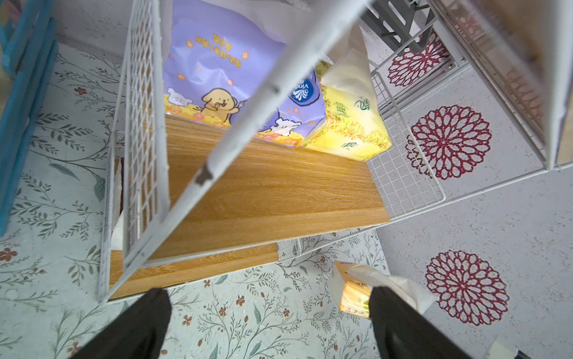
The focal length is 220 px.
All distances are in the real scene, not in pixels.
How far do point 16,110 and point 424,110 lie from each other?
91.1 cm

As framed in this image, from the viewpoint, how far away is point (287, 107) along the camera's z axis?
180mm

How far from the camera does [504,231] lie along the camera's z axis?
0.595 metres

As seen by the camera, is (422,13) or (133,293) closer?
(133,293)

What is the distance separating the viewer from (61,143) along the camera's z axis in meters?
0.311

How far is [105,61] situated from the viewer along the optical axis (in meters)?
0.395

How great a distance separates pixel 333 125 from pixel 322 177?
57 millimetres

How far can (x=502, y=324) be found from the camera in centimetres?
59.1

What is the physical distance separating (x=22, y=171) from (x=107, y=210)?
11.1cm

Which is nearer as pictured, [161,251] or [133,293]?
[161,251]

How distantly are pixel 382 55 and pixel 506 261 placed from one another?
0.576 metres

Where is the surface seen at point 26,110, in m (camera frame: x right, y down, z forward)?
(-0.321, -0.080, 0.254)

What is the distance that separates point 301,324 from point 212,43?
1.588 ft

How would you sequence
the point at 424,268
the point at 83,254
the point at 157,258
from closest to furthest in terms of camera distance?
1. the point at 157,258
2. the point at 83,254
3. the point at 424,268

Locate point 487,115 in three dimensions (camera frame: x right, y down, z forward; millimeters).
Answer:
(542, -162, 627)

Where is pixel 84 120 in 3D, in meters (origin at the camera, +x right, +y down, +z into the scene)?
(-0.326, -0.089, 0.339)

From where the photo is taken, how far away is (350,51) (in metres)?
0.213

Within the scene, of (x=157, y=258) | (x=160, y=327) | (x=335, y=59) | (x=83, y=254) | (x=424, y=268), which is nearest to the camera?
(x=160, y=327)

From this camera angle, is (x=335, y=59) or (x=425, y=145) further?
(x=425, y=145)

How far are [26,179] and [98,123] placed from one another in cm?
12.0

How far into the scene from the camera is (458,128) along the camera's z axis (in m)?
0.673

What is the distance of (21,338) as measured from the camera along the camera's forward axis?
227mm

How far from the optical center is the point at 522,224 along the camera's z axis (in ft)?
1.881
